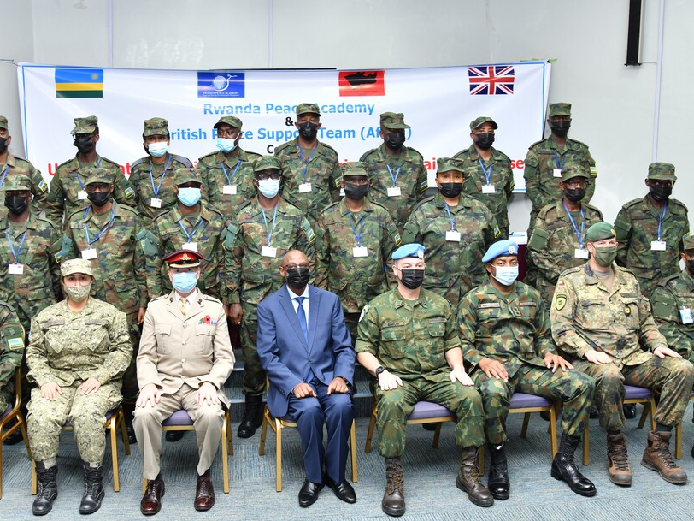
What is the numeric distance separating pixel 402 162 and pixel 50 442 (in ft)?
11.9

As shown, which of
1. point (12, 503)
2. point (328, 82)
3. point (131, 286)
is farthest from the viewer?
point (328, 82)

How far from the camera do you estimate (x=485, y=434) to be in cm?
427

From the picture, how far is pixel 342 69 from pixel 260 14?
45.9 inches

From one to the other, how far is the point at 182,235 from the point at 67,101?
295cm

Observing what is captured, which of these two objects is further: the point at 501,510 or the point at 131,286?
the point at 131,286

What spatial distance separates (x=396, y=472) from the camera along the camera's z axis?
404 centimetres

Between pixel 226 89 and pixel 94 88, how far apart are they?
1.36m

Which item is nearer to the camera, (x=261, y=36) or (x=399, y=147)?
(x=399, y=147)

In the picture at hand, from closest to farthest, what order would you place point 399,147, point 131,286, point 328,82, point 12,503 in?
point 12,503 → point 131,286 → point 399,147 → point 328,82

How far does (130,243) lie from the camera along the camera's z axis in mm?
5080

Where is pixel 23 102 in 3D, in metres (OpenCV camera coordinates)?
(-3.26, -1.60, 7.06)

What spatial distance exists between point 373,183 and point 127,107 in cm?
289

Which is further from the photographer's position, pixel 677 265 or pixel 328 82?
pixel 328 82

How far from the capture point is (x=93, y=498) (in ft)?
12.7

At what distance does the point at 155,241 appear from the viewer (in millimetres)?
5105

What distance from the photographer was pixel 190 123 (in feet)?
24.6

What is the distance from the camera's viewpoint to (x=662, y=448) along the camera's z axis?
14.7 ft

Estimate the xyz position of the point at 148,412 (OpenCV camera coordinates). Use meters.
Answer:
(-1.11, 0.85, 3.95)

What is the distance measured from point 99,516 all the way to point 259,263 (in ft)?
6.57

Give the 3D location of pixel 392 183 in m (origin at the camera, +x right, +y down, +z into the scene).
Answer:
(0.39, -0.66, 6.21)

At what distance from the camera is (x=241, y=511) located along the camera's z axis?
391 centimetres

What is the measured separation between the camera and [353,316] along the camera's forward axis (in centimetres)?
535
